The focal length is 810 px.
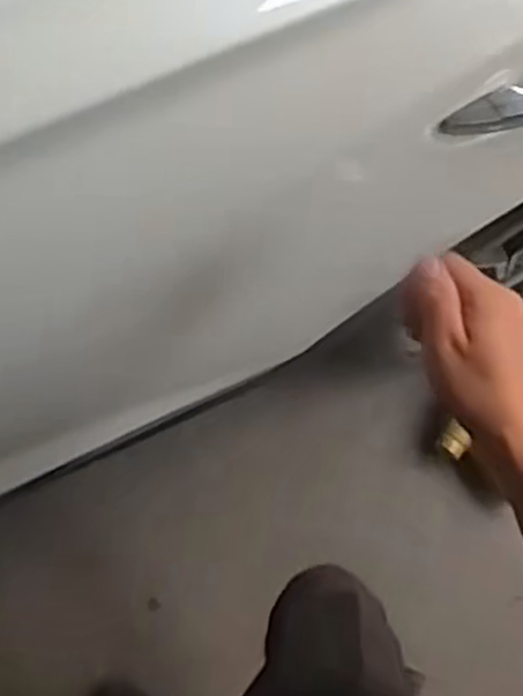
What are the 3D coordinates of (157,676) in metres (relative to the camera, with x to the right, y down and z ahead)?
(-0.175, 0.546, 1.391)

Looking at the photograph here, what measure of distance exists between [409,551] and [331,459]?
0.671 feet

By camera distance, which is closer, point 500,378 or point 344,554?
point 500,378

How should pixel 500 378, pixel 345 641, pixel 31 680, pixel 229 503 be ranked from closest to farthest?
pixel 500 378 → pixel 345 641 → pixel 31 680 → pixel 229 503

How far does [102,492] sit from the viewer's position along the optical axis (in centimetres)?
139.8

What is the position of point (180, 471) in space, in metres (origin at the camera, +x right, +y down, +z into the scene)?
(-0.143, 0.217, 1.448)

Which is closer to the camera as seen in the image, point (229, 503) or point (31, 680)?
point (31, 680)

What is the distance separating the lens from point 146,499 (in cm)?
142.6

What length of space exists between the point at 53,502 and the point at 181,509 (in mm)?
223

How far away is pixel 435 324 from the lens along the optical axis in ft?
1.607

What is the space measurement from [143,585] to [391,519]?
0.448 m

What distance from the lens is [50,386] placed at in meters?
0.945

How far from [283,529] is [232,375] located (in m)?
0.527

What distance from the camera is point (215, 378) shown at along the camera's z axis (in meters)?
1.016

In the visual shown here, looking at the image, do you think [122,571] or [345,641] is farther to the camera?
[122,571]

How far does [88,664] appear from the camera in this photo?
1.360m

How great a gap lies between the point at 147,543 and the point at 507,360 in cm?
104.2

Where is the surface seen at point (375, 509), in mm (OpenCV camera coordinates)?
(202, 286, 1480)

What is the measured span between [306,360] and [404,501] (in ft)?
0.994

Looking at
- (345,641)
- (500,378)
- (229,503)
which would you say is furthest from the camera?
(229,503)

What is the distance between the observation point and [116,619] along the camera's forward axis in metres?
1.391

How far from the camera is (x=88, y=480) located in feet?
4.561

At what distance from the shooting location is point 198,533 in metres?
1.449
